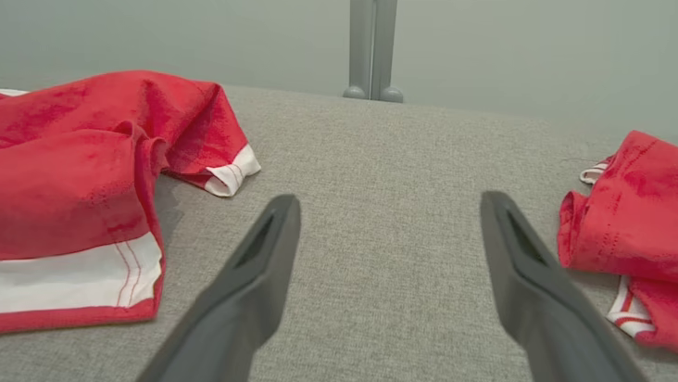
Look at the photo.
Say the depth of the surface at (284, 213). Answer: 101mm
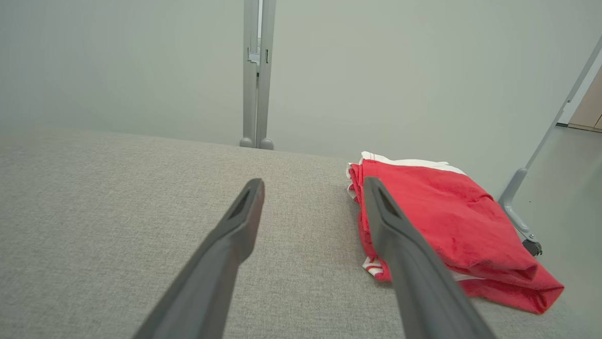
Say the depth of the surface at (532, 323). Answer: 223mm
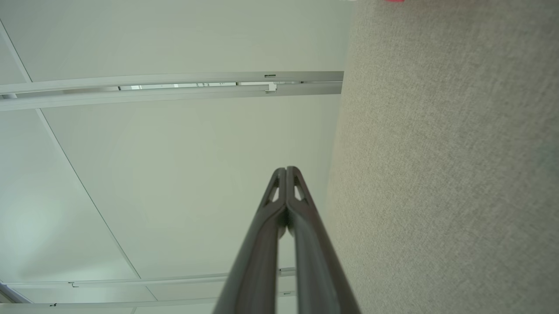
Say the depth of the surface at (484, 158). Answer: 122mm
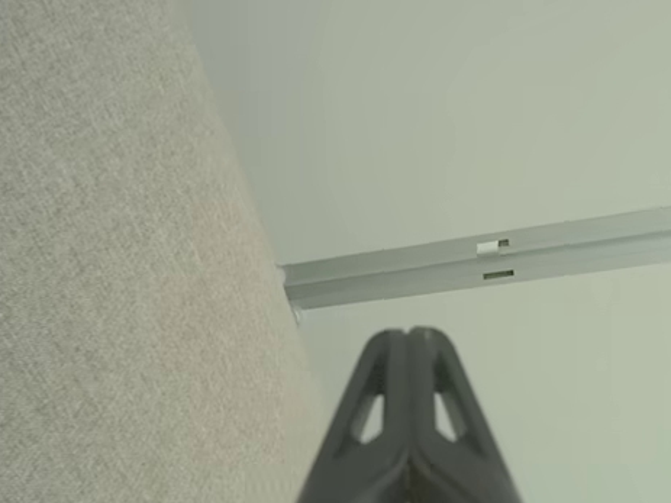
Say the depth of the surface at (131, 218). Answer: 279mm
